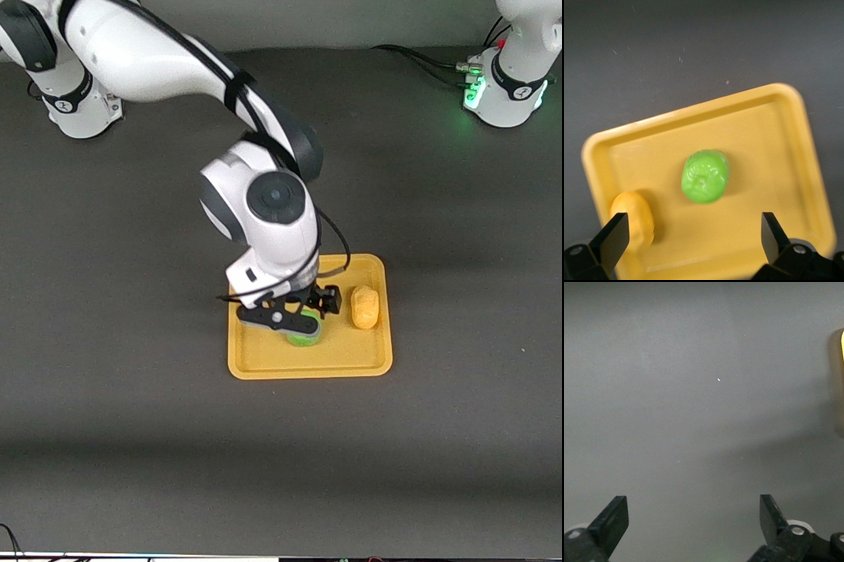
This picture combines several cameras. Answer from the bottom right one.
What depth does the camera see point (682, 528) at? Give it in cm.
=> 60.8cm
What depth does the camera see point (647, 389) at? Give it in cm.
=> 53.7cm
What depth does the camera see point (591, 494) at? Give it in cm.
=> 59.2cm
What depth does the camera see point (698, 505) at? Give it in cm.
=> 59.3cm
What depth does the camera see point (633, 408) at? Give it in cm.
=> 54.6cm
